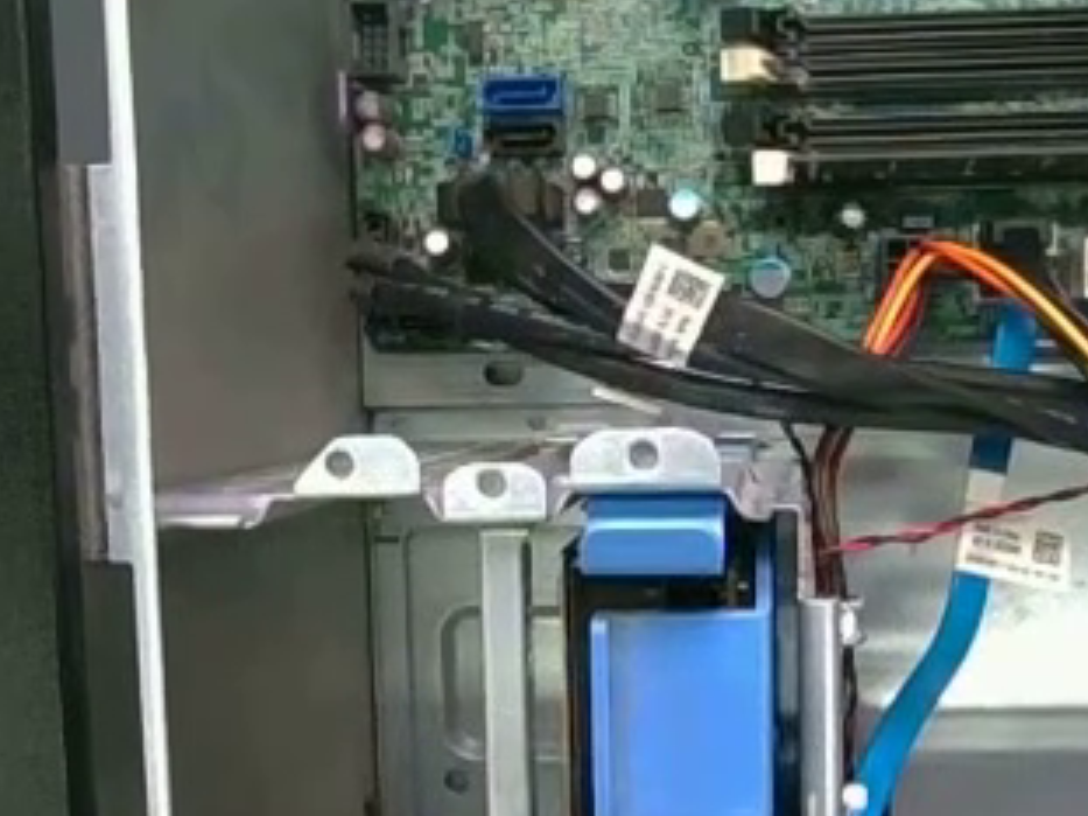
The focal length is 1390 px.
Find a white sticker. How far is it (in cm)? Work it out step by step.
Location: (676, 292)
Opposite edges: (646, 356), (690, 260)
Size in pixels = √((690 - 646)² + (356 - 260)²) = 106 px
Actual size ≈ 1.9 cm
Depth = focal length × actual size / size in pixels = 1390 × 1.9 / 106 = 24.9 cm
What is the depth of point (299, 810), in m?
0.267
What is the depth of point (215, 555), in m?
0.230
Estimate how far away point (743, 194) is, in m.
0.295
